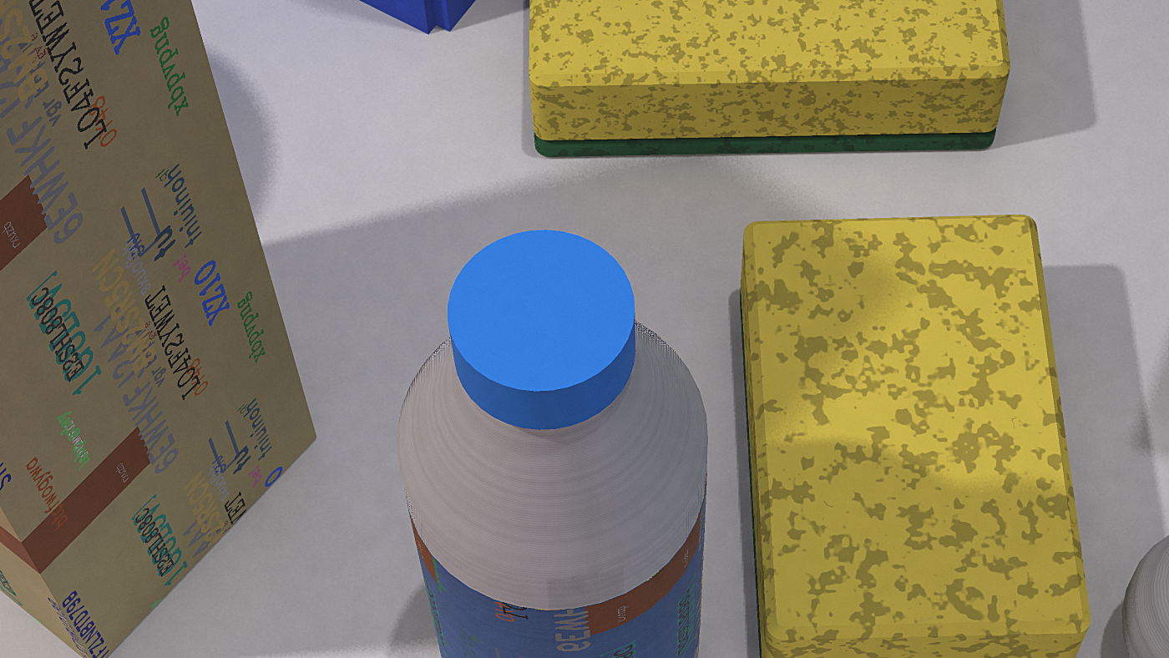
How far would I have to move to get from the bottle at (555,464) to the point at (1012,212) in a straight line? Roughly 20.2 cm.
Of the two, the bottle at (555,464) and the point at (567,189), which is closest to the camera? The bottle at (555,464).
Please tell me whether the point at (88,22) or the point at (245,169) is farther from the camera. The point at (245,169).
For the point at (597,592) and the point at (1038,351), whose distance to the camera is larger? The point at (1038,351).
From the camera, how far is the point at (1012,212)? Roughly 52.7 cm.
